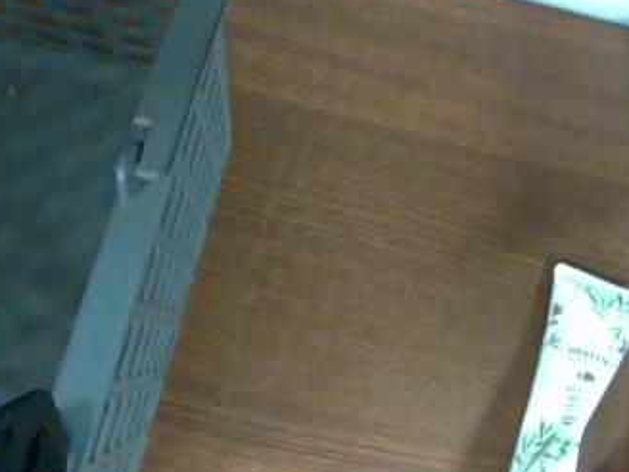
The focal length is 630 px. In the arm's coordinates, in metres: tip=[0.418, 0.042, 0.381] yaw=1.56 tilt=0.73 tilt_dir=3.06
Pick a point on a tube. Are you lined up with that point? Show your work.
Tube: pixel (597, 311)
Going straight down, the gripper lands at: (337, 384)
Error right in the image ≈ 0.199 m
Error up in the image ≈ 0.057 m
Image right, in the arm's axes = (cos(yaw), sin(yaw)) = (cos(1.56), sin(1.56)) = (0.011, 1.000)
Image up, in the arm's axes = (-sin(yaw), cos(yaw)) = (-1.000, 0.011)
Move = error right × image right + error up × image up = 0.199 × (0.011, 1.000) + 0.057 × (-1.000, 0.011) = (-0.055, 0.200) m
Target = tip + move = (0.418, 0.042) + (-0.055, 0.200) = (0.363, 0.242) m
Distance to move = √((-0.055)² + 0.200²) = 0.207 m
Lined up (within 0.02 m)? 0.207 ≥ 0.02, so no
